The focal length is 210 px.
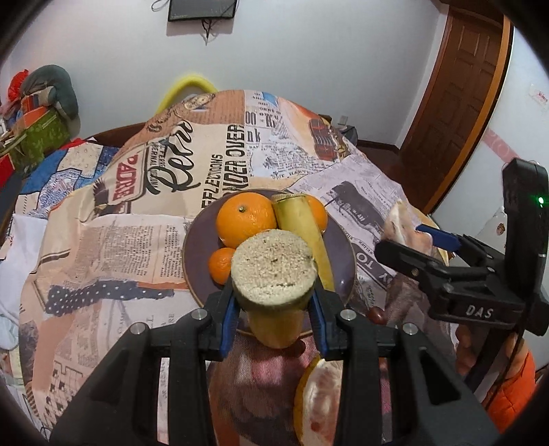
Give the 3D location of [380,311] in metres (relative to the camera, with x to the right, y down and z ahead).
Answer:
(0.114, 0.097, 0.192)

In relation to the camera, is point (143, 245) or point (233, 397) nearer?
point (233, 397)

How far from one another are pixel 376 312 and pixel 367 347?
0.534 feet

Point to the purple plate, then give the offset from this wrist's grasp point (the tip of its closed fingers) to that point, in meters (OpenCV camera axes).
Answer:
[343, 271], offset (0.078, 0.022, 0.098)

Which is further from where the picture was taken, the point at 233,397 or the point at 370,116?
the point at 370,116

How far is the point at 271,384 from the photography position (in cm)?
14.2

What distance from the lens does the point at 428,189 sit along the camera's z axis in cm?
170.2

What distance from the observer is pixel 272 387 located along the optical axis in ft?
0.461

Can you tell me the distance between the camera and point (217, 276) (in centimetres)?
19.0

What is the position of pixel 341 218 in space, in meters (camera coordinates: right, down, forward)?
(0.099, -0.005, 0.302)

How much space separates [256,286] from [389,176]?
6.478 feet

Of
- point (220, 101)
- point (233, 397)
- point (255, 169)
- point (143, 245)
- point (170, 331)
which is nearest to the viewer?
point (170, 331)

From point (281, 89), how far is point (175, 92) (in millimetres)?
758

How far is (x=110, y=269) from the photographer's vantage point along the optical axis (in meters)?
0.176

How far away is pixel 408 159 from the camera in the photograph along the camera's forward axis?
191.8 centimetres

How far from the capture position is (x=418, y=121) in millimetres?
1663

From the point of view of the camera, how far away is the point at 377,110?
1.675 metres

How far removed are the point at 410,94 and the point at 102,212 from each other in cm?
250.8
